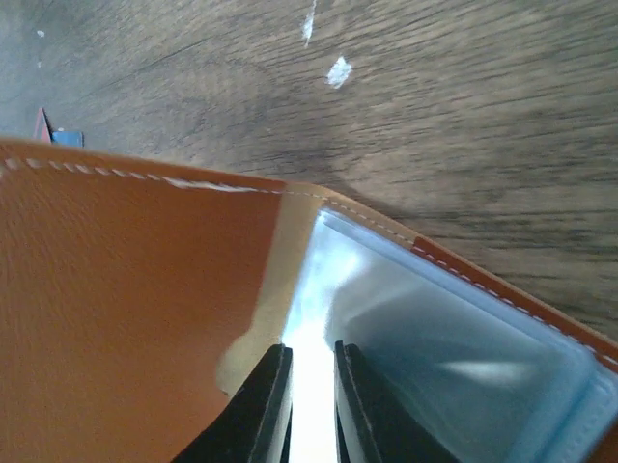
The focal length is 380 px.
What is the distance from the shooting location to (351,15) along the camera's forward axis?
95 millimetres

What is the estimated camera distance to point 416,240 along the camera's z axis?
88 mm

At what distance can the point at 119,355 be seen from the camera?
7.1 centimetres

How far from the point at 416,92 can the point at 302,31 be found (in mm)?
41

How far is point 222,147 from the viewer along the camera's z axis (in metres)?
0.135

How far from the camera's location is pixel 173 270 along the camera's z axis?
0.074m

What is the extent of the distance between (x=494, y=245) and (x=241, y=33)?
0.101 meters

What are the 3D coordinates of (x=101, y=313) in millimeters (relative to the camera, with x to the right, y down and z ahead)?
(-36, 15, 66)

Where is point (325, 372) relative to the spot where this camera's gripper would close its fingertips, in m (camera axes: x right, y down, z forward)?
(0.004, 0.006, 0.012)

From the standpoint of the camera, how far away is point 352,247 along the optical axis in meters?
0.096

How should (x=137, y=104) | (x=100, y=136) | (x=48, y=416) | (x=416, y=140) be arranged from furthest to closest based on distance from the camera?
(x=100, y=136), (x=137, y=104), (x=416, y=140), (x=48, y=416)

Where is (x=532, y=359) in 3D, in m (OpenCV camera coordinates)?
(0.044, 0.025, 0.072)

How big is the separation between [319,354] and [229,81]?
94mm

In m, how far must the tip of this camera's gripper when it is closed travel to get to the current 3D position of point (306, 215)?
0.039

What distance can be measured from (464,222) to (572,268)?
0.021 meters

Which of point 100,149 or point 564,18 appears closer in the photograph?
point 564,18

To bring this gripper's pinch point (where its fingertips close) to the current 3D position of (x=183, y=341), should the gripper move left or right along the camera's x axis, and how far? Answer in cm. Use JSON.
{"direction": "left", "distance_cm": 2.8}

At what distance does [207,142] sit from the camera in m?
0.141

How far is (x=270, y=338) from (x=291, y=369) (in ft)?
0.071

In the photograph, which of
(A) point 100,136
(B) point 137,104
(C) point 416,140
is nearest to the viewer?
(C) point 416,140

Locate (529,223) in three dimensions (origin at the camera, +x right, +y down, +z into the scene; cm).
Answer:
(4.4, -0.2, 7.3)

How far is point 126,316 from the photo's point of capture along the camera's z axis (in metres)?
0.070

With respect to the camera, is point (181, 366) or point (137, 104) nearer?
point (181, 366)

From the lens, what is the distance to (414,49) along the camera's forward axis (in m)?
0.085

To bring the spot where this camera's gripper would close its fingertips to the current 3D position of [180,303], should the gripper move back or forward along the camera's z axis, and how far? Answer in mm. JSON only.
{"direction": "back", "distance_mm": 17}

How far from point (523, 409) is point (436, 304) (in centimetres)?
2.6
